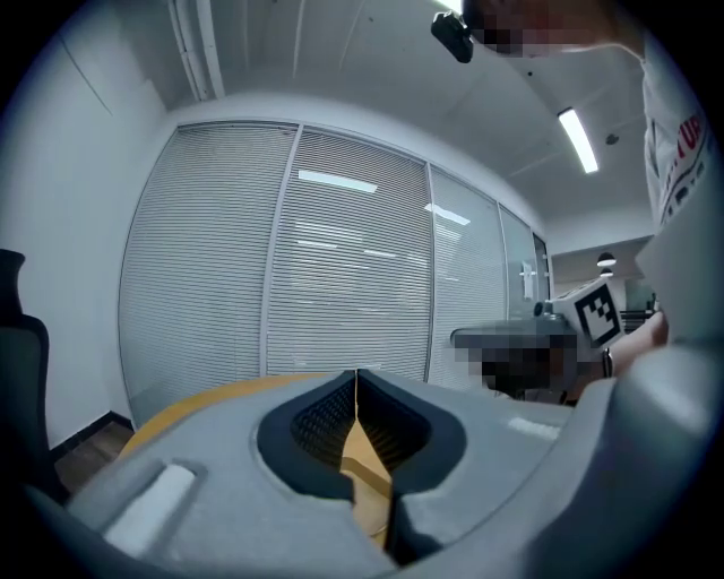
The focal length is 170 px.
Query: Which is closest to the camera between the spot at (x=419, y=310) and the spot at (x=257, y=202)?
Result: spot at (x=257, y=202)
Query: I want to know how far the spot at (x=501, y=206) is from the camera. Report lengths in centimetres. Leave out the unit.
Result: 168.6
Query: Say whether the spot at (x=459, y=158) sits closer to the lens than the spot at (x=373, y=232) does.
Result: Nope.
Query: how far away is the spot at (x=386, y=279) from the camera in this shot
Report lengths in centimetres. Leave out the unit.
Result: 109.4
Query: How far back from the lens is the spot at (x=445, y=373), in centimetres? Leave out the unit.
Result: 119.7
